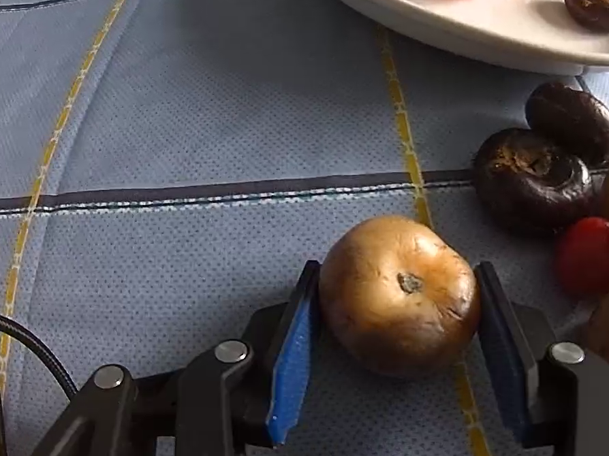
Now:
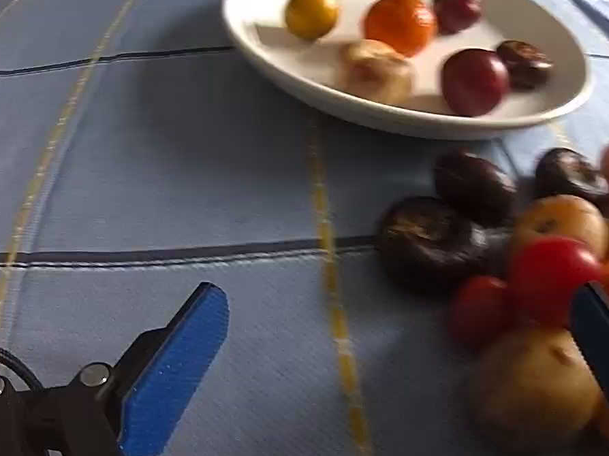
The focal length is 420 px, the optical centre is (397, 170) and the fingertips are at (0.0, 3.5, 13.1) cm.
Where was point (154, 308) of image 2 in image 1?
[214, 253]
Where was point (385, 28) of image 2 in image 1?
out of view
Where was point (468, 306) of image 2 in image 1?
[580, 250]
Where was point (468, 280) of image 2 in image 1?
[578, 221]
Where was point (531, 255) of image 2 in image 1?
out of view
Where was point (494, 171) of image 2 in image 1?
[598, 105]
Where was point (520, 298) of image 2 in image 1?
out of view
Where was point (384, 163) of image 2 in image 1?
[470, 93]
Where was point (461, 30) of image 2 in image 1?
out of view
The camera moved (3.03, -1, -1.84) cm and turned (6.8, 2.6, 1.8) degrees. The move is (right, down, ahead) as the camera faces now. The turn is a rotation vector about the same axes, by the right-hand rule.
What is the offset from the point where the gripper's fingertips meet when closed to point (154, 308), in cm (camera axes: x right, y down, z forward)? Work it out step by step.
Same point in image 1: (214, 253)
Lens distortion: too large to triangulate
Depth by eye ≈ 13.8 cm
Right of the camera ≈ -9.5 cm
Down from the camera ≈ 5.4 cm
Offset = (right, down, depth) − fingertips = (-9.5, 5.4, 13.8) − (0.0, 3.5, 13.1) = (-9.5, 1.9, 0.7) cm
Between the fingers? no
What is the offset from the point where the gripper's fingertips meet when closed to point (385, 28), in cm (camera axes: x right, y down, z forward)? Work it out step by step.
Same point in image 1: out of view, so can't triangulate
Depth by eye ≈ 24.2 cm
Right of the camera ≈ -0.7 cm
Down from the camera ≈ -8.5 cm
Offset = (right, down, depth) − fingertips = (-0.7, -8.5, 24.2) − (0.0, 3.5, 13.1) = (-0.7, -12.0, 11.1) cm
Between the fingers? no
